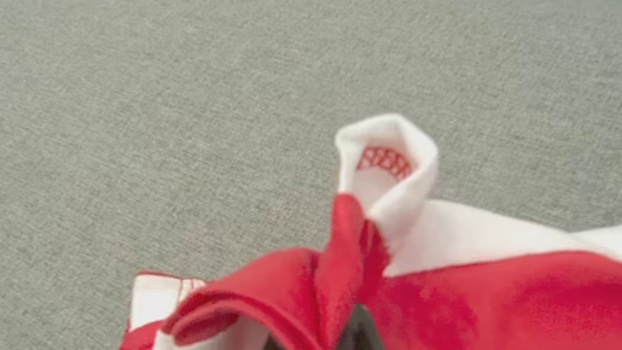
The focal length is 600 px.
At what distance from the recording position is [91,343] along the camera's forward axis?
0.218 meters

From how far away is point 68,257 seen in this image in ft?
0.811

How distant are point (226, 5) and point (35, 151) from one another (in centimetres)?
12.7

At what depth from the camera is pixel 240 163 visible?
256 millimetres

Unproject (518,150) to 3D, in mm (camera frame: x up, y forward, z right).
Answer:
(9, 229, 78)

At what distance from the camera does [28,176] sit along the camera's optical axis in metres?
0.285

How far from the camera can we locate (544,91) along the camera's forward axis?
24.9 cm

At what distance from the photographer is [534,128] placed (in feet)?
0.773

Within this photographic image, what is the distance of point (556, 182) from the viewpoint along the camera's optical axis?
0.710 ft

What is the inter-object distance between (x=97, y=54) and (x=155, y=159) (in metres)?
0.099

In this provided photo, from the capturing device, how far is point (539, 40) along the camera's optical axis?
273mm

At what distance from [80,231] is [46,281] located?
26 millimetres

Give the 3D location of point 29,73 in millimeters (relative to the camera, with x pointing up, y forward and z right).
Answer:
(56, 341, -157)

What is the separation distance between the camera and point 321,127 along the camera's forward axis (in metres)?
0.259

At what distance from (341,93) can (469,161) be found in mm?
68

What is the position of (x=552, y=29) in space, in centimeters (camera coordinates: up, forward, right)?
(6.3, 27.9, 10.7)

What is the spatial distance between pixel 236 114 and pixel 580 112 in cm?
14.3

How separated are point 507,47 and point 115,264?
0.191m
